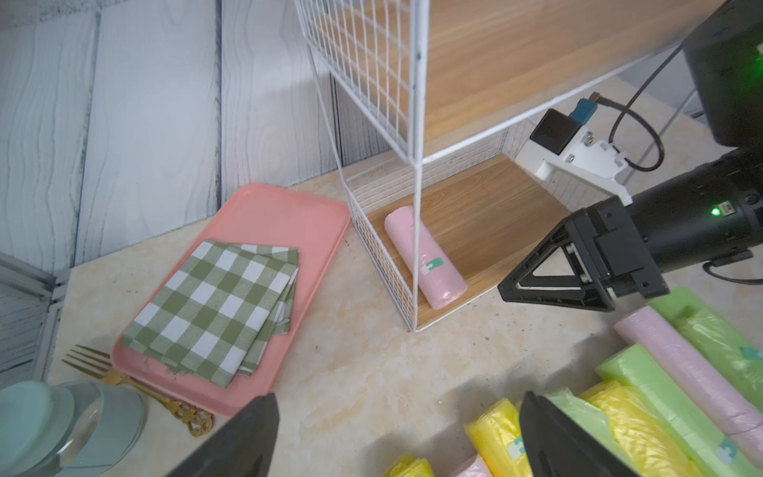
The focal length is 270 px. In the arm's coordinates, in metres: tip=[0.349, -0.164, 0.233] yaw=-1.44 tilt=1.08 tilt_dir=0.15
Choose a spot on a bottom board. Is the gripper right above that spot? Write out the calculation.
Bottom board: pixel (488, 212)
Where the gripper would land: (400, 435)
Gap right in the image ~ 0.142 m
Gap up in the image ~ 0.267 m
Image right, in the arm's axes = (cos(yaw), sin(yaw)) = (cos(-1.44), sin(-1.44)) = (0.130, -0.991)
Image up, in the arm's axes = (-sin(yaw), cos(yaw)) = (0.991, 0.130)
Move = gap right * image right + gap up * image up = 0.142 * (0.130, -0.991) + 0.267 * (0.991, 0.130) = (0.283, -0.106) m
Goal = tip + move = (0.349, -0.164) + (0.283, -0.106) = (0.632, -0.270) m
Distance to move = sqrt(0.283**2 + (-0.106)**2) = 0.302 m
Lined up (within 0.02 m)? 0.302 >= 0.02, so no
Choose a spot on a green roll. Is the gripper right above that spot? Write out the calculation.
Green roll: pixel (632, 366)
Where the gripper would land: (400, 435)
Gap right in the image ~ 0.230 m
Gap up in the image ~ 0.051 m
Image right, in the arm's axes = (cos(yaw), sin(yaw)) = (cos(-1.44), sin(-1.44)) = (0.130, -0.991)
Image up, in the arm's axes = (-sin(yaw), cos(yaw)) = (0.991, 0.130)
Move = gap right * image right + gap up * image up = 0.230 * (0.130, -0.991) + 0.051 * (0.991, 0.130) = (0.080, -0.221) m
Goal = tip + move = (0.349, -0.164) + (0.080, -0.221) = (0.429, -0.385) m
Distance to move = sqrt(0.080**2 + (-0.221)**2) = 0.235 m
Lined up (within 0.02 m)? 0.235 >= 0.02, so no
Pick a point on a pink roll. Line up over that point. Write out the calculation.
Pink roll: pixel (645, 328)
Where the gripper would land: (400, 435)
Gap right in the image ~ 0.263 m
Gap up in the image ~ 0.087 m
Image right, in the arm's axes = (cos(yaw), sin(yaw)) = (cos(-1.44), sin(-1.44)) = (0.130, -0.991)
Image up, in the arm's axes = (-sin(yaw), cos(yaw)) = (0.991, 0.130)
Move = gap right * image right + gap up * image up = 0.263 * (0.130, -0.991) + 0.087 * (0.991, 0.130) = (0.120, -0.249) m
Goal = tip + move = (0.349, -0.164) + (0.120, -0.249) = (0.469, -0.413) m
Distance to move = sqrt(0.120**2 + (-0.249)**2) = 0.276 m
Lined up before the move (within 0.02 m)? 0.276 >= 0.02, so no
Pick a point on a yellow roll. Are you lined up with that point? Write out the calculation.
Yellow roll: pixel (494, 433)
Where the gripper would land: (400, 435)
Gap right in the image ~ 0.084 m
Gap up in the image ~ 0.000 m
Image right, in the arm's axes = (cos(yaw), sin(yaw)) = (cos(-1.44), sin(-1.44)) = (0.130, -0.991)
Image up, in the arm's axes = (-sin(yaw), cos(yaw)) = (0.991, 0.130)
Move = gap right * image right + gap up * image up = 0.084 * (0.130, -0.991) + 0.000 * (0.991, 0.130) = (0.011, -0.083) m
Goal = tip + move = (0.349, -0.164) + (0.011, -0.083) = (0.360, -0.247) m
Distance to move = sqrt(0.011**2 + (-0.083)**2) = 0.084 m
Lined up (within 0.02 m)? 0.084 >= 0.02, so no
